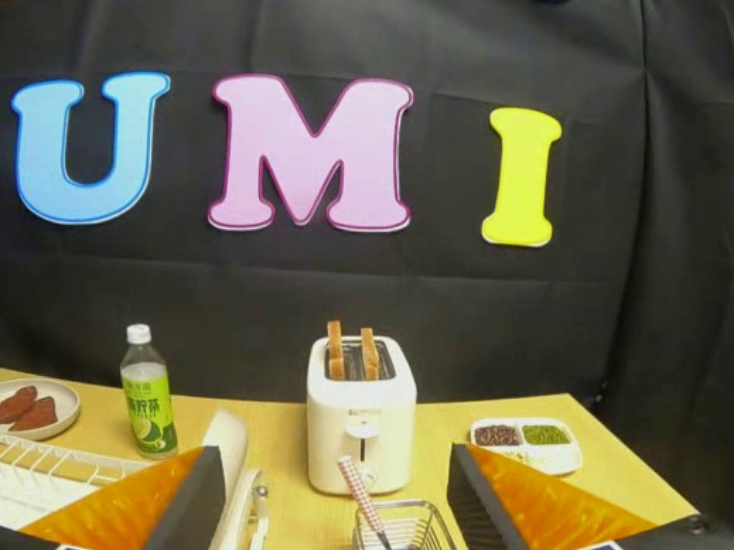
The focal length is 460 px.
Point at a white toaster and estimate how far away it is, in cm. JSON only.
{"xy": [362, 412], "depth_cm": 45.4}
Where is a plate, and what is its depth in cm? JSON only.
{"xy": [556, 461], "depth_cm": 51.9}
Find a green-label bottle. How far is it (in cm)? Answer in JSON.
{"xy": [142, 369], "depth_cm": 51.0}
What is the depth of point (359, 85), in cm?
73.8
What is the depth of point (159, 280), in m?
0.764
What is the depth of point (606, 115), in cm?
80.2
